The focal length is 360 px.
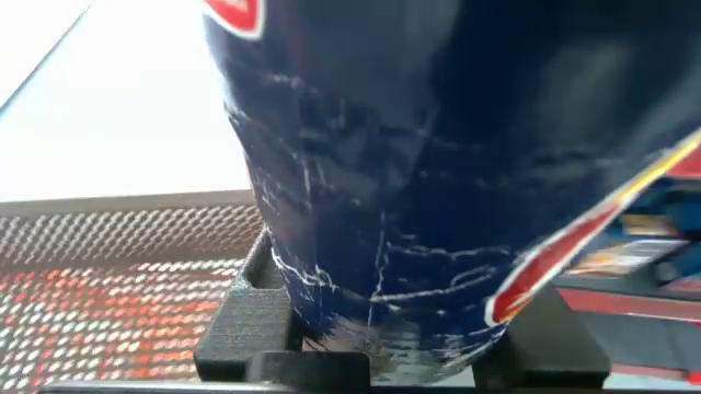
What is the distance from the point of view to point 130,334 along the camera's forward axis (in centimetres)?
31.9

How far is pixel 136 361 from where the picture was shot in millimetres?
308

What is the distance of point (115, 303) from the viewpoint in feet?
1.089

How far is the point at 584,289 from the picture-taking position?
617 millimetres

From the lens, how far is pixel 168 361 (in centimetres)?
30.9
